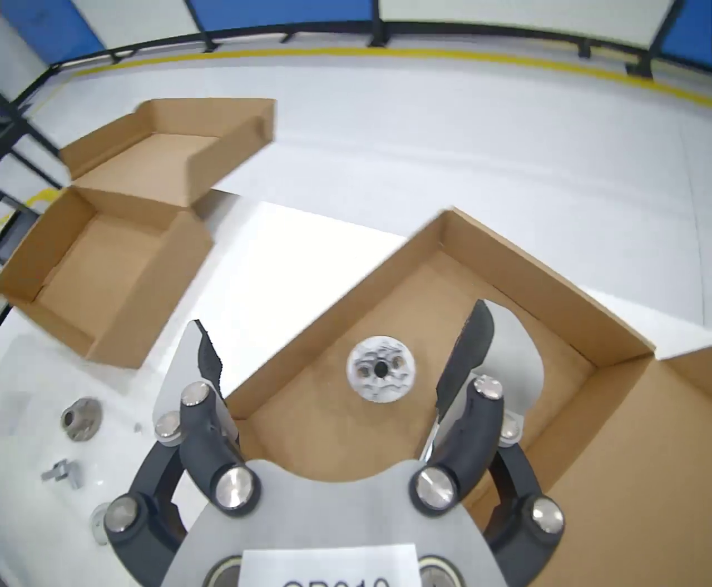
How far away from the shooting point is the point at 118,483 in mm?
279

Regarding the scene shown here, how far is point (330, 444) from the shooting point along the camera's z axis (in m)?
0.255

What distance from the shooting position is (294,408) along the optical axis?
273 millimetres

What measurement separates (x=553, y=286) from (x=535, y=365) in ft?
0.614

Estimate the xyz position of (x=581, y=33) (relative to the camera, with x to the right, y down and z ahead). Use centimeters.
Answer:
(106.8, -116.6, 105.8)

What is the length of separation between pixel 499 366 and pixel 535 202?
1043 millimetres

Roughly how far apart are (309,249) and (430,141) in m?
0.993

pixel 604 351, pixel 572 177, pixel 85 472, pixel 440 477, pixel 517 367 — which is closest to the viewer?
pixel 440 477

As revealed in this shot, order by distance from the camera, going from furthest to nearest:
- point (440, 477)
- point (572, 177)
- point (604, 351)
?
point (572, 177), point (604, 351), point (440, 477)

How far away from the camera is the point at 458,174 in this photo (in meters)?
0.985

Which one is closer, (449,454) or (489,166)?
(449,454)

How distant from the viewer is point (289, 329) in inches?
12.28

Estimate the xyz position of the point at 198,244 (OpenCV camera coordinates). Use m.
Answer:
(-0.205, -0.058, 0.362)

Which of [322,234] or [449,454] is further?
[322,234]

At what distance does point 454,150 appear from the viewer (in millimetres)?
1031

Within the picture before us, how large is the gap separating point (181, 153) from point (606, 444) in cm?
64.3

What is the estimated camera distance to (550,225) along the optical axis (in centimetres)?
83.4

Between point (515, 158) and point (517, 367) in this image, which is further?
point (515, 158)

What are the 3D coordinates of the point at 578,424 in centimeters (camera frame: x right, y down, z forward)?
(17.4, 10.4, 19.1)

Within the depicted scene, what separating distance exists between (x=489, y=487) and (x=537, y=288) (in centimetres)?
17.7

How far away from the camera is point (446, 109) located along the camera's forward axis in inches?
44.54

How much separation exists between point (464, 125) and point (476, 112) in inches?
3.84

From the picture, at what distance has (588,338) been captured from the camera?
22.2 cm
